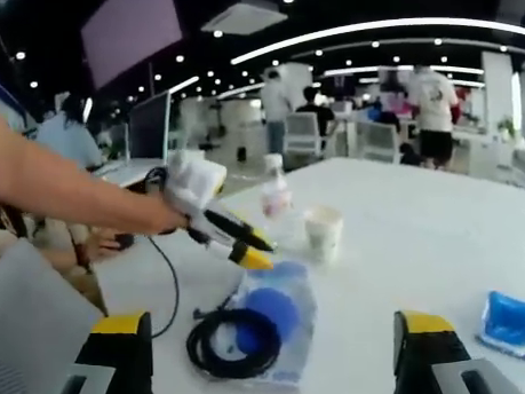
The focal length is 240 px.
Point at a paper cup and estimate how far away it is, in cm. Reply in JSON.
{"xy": [324, 220], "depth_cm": 42.0}
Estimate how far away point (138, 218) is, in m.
0.285
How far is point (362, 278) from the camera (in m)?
0.357
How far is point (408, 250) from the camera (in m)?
0.406
